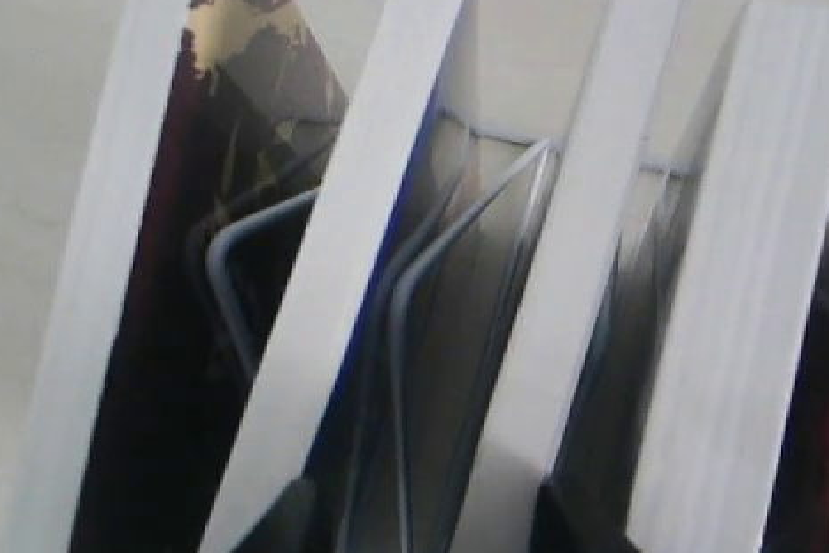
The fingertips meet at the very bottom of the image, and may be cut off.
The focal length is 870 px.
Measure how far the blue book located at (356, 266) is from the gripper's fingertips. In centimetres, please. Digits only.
4.4

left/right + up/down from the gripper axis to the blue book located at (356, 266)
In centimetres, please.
left 1.2, up 3.0

